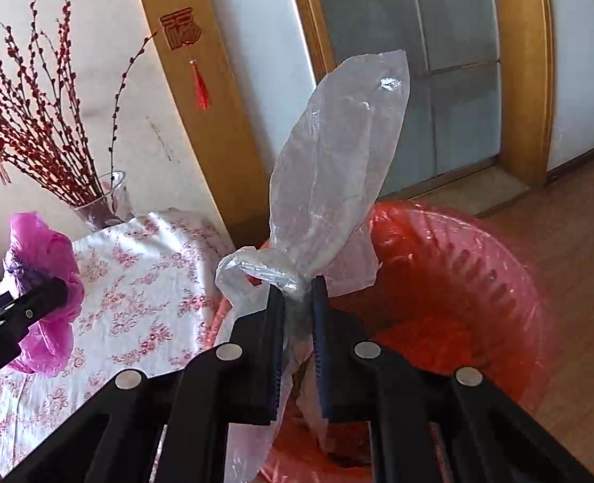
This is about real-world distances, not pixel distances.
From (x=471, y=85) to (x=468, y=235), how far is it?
1276 millimetres

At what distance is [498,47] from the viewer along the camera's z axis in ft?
3.552

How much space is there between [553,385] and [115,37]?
1.461 meters

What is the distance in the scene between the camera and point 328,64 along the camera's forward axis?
0.747m

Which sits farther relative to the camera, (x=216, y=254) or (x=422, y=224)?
(x=216, y=254)

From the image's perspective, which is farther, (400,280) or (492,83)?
(492,83)

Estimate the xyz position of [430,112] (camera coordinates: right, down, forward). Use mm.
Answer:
(571, -534, 1235)

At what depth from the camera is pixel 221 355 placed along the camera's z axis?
0.080 m

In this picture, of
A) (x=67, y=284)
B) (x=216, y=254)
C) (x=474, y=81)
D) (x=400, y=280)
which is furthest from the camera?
(x=474, y=81)

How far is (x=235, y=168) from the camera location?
85.9 cm

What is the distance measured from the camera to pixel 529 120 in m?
1.117

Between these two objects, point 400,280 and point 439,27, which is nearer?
point 400,280

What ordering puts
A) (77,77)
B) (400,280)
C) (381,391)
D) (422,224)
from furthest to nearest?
(77,77), (400,280), (422,224), (381,391)

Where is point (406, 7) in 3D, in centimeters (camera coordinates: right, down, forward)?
(41.9, -86.6, 95.6)

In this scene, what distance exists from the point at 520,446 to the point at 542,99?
148.2 cm

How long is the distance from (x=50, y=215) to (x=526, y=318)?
1133 millimetres

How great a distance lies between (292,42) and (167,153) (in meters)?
0.438

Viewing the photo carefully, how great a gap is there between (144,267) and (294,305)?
32.6cm

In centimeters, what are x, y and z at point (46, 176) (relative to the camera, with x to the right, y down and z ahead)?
(-46.7, -10.6, 47.2)

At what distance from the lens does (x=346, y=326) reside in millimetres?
95

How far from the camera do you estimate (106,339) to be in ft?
0.985

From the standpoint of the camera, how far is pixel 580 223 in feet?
3.416

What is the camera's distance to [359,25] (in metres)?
0.974
